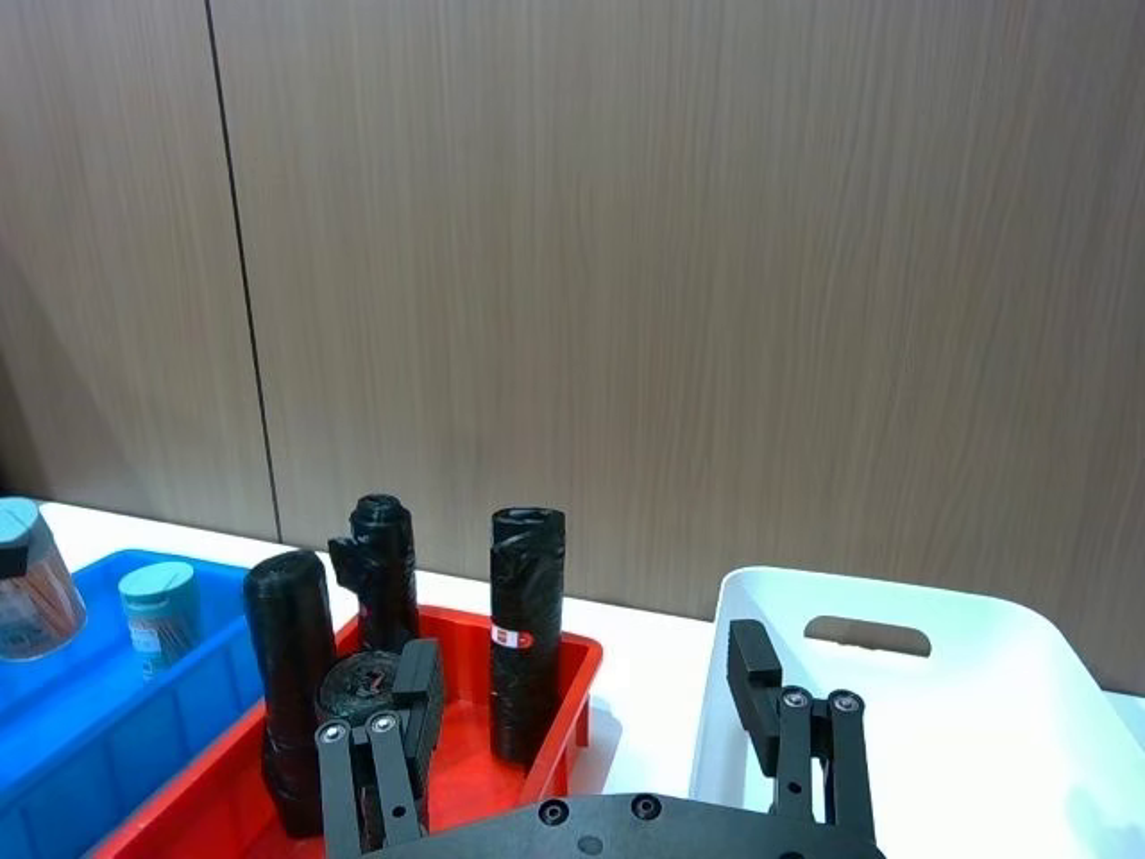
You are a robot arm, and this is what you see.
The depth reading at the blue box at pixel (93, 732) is 37.6 centimeters.
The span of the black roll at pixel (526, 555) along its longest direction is 16.2 centimeters.
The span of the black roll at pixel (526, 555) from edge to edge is 4.1 centimeters.
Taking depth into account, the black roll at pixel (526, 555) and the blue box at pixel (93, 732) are 25.1 centimeters apart.
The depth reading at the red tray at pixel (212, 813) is 36.1 centimeters.
